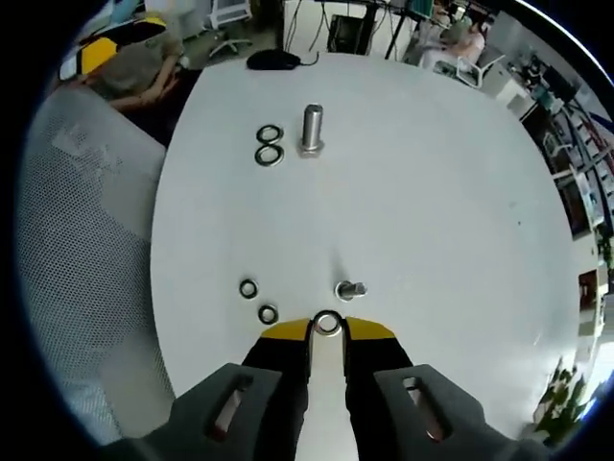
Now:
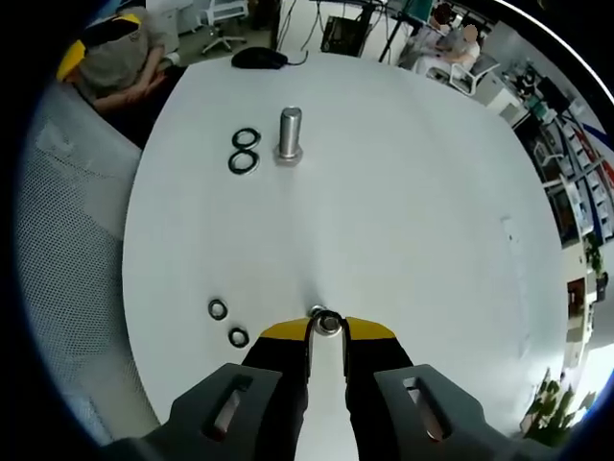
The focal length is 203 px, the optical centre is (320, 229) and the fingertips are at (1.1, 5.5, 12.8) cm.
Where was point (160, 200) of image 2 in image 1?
[188, 191]
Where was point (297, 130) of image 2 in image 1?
[319, 125]
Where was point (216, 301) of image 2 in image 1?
[247, 280]
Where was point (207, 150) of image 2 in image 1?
[231, 145]
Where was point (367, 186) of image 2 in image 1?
[385, 176]
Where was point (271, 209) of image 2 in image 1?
[297, 197]
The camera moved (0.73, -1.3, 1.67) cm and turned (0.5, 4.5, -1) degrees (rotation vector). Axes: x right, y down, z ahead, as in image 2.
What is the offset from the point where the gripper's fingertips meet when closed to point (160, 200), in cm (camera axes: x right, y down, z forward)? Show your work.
Match in image 1: (188, 191)
Lens distortion: large, but it has little effect on this depth
With the camera's turn undone = (188, 191) rotated by (-0.5, -4.5, 1) degrees = (165, 188)
Disparity in y = 188 - 200 = -12 px
Pixels from centre = 188 - 229 = -41 px
Depth = (focal length * move down - pixels from centre * move ahead) / disparity = (203 * (-1.3) - (-41) * 1.67) / (-12) = (-263.9 - (-68.47)) / (-12) = -195.43 / (-12) = 16.3 cm
Right of the camera ≈ -16.8 cm
Down from the camera ≈ -3.0 cm
Offset = (right, down, depth) - fingertips = (-16.8, -3.0, 16.3) - (1.1, 5.5, 12.8) = (-17.9, -8.5, 3.5) cm
Between the fingers? no
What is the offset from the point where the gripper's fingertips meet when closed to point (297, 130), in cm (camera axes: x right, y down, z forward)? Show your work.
Match in image 1: (319, 125)
Lens distortion: small
With the camera's turn undone = (319, 125) rotated by (-0.5, -4.5, 1) degrees = (305, 127)
Disparity in x = 305 - 297 = 8 px, too small to triangulate
Estimated depth ≈ 16.9 cm
Right of the camera ≈ -2.1 cm
Down from the camera ≈ -9.0 cm
Offset = (right, down, depth) - fingertips = (-2.1, -9.0, 16.9) - (1.1, 5.5, 12.8) = (-3.2, -14.5, 4.1) cm
Between the fingers? no
